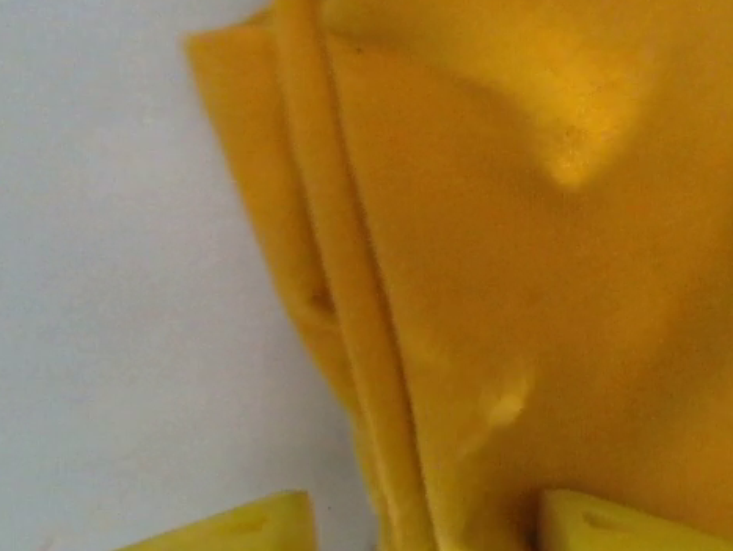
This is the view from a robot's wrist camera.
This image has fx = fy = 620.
How far from the camera would you say the point at column 157, row 261 is?
10.7 cm.
How far does the camera sit from the point at column 277, row 262?
9.3 cm.
Of the point at column 170, row 259 and the point at column 498, row 262, which sits deeper in the scene?
The point at column 170, row 259.
distance the point at column 443, row 377 and the point at column 277, row 262
3.1 cm.
Compute the depth of the point at column 506, row 454 in camera coordinates.
8.2 cm.
Give me the direct distance from the point at column 498, row 262 to the point at column 506, row 454.
2.6 cm.
What's the camera's distance to the point at column 443, row 377?
8.1 cm.
If I'm looking through this camera, how far away is the point at column 590, row 179?
8.4 cm.
